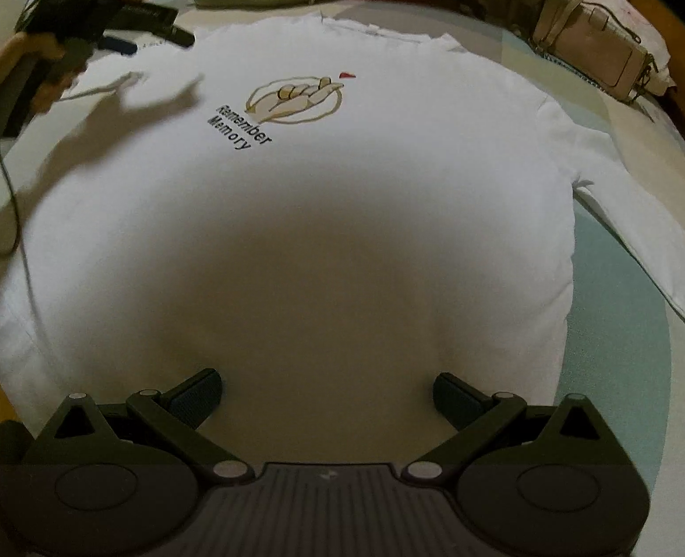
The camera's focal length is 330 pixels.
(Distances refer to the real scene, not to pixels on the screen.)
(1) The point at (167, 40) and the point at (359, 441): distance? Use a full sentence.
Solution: Between the point at (167, 40) and the point at (359, 441), the distance is 35.7 cm.
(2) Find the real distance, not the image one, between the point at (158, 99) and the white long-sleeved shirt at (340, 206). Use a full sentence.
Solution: The 3D distance between the point at (158, 99) and the white long-sleeved shirt at (340, 206) comes to 24.2 cm.
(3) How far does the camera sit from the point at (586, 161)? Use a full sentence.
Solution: Judging by eye, the point at (586, 161) is 23.3 cm from the camera.
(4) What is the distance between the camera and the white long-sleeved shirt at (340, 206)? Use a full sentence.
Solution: The white long-sleeved shirt at (340, 206) sits 18.6 cm from the camera.
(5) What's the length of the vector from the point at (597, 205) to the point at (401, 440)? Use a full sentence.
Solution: The 3D distance between the point at (597, 205) and the point at (401, 440) comes to 23.7 cm.
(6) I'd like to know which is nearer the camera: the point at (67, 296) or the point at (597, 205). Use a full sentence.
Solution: Looking at the point at (67, 296) and the point at (597, 205), what sits nearer the lens is the point at (67, 296).
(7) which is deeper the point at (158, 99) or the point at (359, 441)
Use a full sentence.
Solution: Between the point at (158, 99) and the point at (359, 441), the object deeper in the scene is the point at (158, 99).
